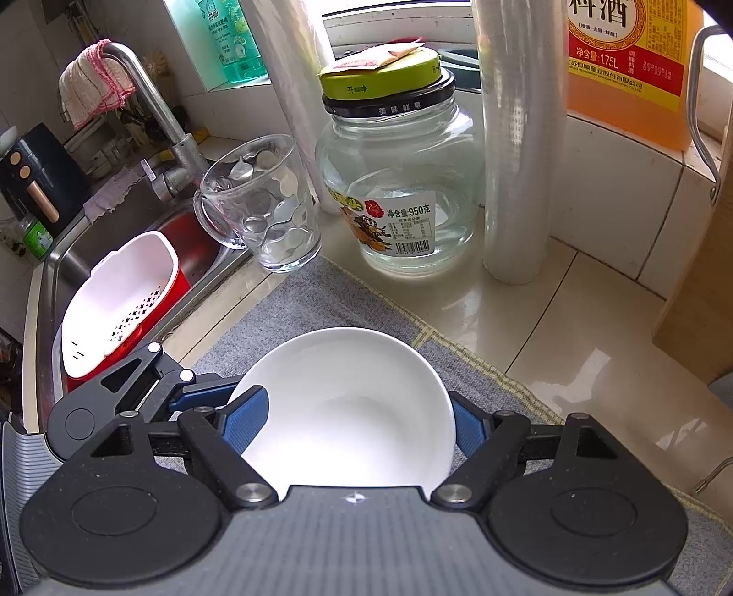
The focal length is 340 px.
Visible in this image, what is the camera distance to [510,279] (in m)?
0.222

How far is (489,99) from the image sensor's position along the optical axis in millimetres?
138

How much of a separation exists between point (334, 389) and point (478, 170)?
152 mm

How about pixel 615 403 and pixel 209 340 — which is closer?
pixel 615 403

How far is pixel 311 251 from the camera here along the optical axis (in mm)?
281

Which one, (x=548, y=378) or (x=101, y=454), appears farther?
(x=548, y=378)

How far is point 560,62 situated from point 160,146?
78.4 centimetres

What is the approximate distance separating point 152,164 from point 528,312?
2.749 ft

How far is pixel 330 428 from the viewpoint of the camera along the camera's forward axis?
0.146 meters

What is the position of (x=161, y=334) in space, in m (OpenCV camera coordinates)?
(-0.177, 0.019, 0.278)

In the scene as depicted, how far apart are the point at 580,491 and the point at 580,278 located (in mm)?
212

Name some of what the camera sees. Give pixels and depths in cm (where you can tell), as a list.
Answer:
- sink (115, 239): 65.7 cm
- bowl (348, 404): 14.8 cm
- mat (321, 298): 25.5 cm
- glass mug (261, 206)
- jar (394, 184): 18.2 cm
- glossy desk (573, 330): 19.1 cm

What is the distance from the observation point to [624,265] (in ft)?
0.645

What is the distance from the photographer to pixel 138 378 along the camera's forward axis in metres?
0.146

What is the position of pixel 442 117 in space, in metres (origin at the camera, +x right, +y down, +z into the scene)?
(0.050, -0.111, 0.165)

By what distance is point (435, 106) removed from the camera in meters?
0.158

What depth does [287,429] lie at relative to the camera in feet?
0.475

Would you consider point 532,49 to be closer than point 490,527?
No
